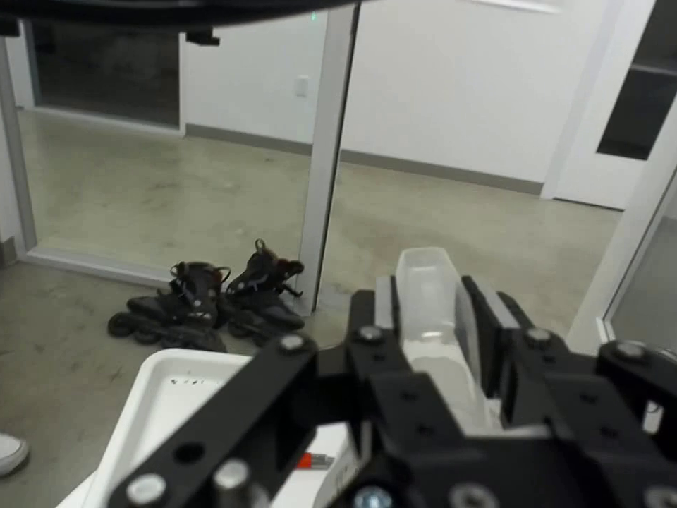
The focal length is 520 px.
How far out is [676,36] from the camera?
9.335ft

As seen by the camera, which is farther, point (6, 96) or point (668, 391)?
point (6, 96)

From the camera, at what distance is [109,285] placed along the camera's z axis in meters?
1.865

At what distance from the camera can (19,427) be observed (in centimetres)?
127.9

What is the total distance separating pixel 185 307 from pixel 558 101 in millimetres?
2532

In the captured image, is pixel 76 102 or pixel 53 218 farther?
pixel 76 102

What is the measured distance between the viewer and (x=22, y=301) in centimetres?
172.5

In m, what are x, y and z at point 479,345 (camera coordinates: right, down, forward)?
(0.042, 0.028, 0.156)

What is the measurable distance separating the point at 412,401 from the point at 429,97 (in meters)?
3.232

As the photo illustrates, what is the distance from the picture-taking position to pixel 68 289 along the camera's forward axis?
71.32 inches

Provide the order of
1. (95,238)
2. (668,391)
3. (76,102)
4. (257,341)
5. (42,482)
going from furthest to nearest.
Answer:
1. (76,102)
2. (95,238)
3. (257,341)
4. (42,482)
5. (668,391)

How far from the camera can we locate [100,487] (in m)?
0.394

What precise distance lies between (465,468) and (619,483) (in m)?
0.022

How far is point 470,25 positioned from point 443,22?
0.154m

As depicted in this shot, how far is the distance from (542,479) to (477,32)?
321.8 cm

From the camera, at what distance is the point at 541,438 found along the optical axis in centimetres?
10.1

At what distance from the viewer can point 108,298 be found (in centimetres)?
179.5

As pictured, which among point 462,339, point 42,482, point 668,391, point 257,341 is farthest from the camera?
point 257,341

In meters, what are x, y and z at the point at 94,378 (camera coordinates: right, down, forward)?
(-0.690, 0.352, 1.451)

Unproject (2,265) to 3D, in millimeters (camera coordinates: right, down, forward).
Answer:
(-1234, 43, 1884)

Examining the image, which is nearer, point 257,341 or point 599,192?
point 257,341

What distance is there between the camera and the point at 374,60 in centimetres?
307.8

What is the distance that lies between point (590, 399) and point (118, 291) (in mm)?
1928
